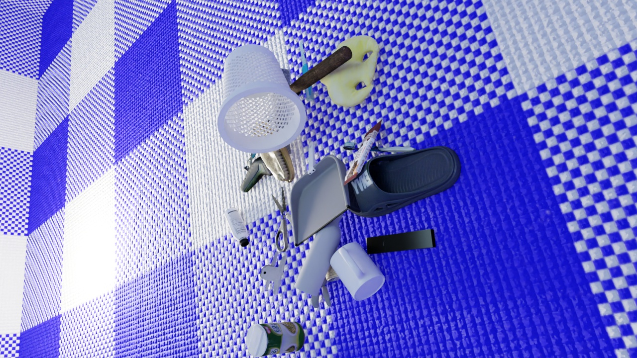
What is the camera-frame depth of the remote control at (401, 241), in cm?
89.6
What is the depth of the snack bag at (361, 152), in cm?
94.0
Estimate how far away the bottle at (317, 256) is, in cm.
95.3
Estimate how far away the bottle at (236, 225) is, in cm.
122.0
